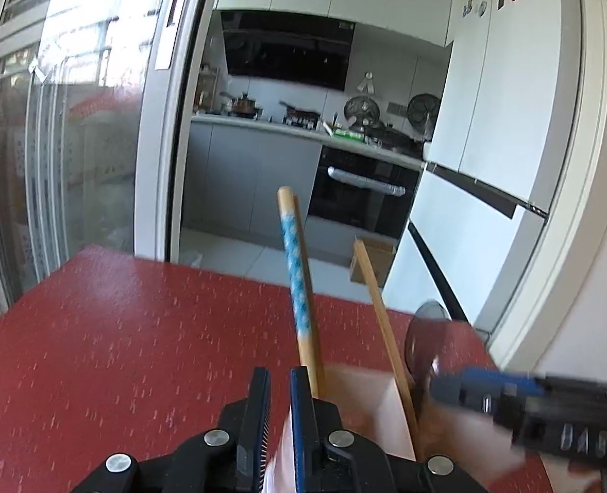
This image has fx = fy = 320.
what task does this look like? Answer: Looks like something to do with putting utensils into a holder or taking them out, though one frame doesn't show which.
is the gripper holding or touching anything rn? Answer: Its fingers are right around the near side of a pale container, but I can't tell for sure if they're gripping anything.
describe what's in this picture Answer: A black gripper is in front of a pale holder with chopsticks and a spoon on a speckled red table, with a kitchen with grey cabinets, an oven and a stove behind it.
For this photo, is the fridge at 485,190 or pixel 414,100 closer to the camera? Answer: the fridge at 485,190
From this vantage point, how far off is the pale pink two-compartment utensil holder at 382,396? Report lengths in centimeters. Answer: about 18.5 cm
